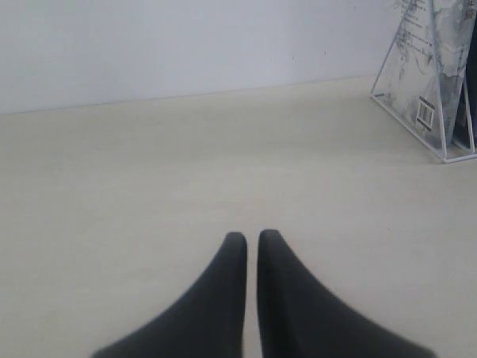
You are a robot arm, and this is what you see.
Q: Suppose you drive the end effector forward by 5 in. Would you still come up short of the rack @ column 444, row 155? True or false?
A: true
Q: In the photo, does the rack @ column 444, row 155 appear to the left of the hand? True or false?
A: false
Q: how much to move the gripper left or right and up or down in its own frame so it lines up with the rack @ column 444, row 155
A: right 8.8 in and down 2.7 in
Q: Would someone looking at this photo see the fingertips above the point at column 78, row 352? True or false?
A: true
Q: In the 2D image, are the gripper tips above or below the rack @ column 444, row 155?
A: below
